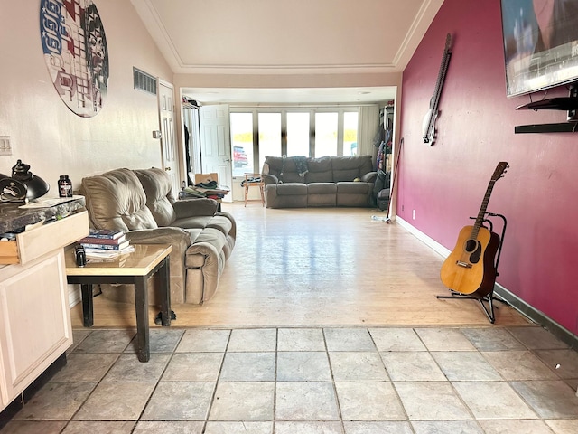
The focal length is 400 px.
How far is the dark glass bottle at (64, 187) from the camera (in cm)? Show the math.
Edges: (63, 174), (66, 197)
Actual size: about 11.9 cm
Size in pixels = sqrt((66 - 63)^2 + (197 - 174)^2) = 23 px
Distance from the camera = focal length * actual size / size in pixels = 400 * 11.9 / 23 = 207.0 cm
